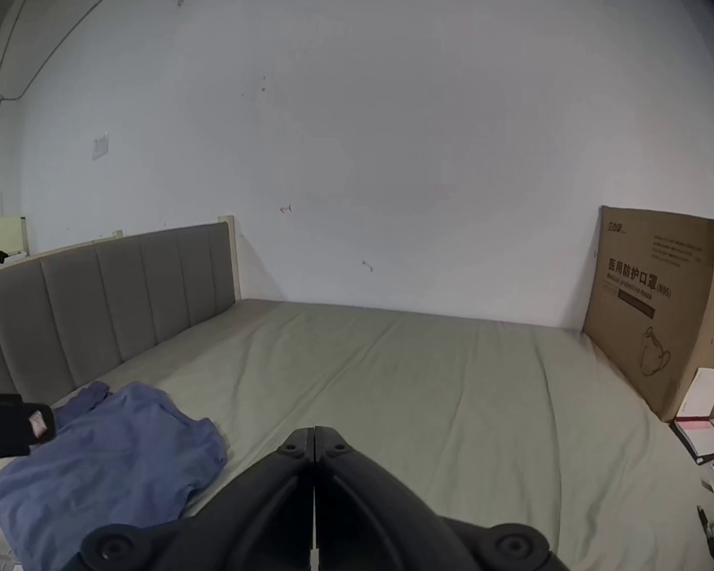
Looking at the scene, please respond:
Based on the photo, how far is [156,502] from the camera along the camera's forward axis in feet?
0.823

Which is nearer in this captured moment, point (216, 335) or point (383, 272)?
point (216, 335)

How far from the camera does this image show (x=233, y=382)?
0.580m

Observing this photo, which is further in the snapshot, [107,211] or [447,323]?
[107,211]

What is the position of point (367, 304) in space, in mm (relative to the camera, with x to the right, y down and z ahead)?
(41, 77, 1144)

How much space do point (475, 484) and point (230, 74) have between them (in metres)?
1.605

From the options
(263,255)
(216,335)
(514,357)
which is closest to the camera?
(514,357)

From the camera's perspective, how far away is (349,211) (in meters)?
1.068

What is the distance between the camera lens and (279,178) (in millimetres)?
1087

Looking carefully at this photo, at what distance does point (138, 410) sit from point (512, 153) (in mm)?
1329

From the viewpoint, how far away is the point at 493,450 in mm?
407

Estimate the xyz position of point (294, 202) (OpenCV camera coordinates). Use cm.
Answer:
(-24.1, -33.8, 110.0)

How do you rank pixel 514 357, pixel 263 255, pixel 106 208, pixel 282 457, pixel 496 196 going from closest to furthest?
pixel 282 457
pixel 514 357
pixel 496 196
pixel 263 255
pixel 106 208

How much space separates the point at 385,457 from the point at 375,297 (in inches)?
30.01

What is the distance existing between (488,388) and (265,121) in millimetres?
1215

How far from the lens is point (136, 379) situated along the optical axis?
1.756 feet

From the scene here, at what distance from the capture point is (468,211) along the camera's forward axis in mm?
976

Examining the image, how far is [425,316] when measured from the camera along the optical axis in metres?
1.039

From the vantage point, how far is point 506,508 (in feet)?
0.955

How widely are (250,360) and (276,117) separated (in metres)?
0.954

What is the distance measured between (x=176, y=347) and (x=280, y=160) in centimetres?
81.0

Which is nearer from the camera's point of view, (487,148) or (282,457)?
(282,457)

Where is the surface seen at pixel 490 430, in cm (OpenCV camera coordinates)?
(26.0, 26.0, 45.8)
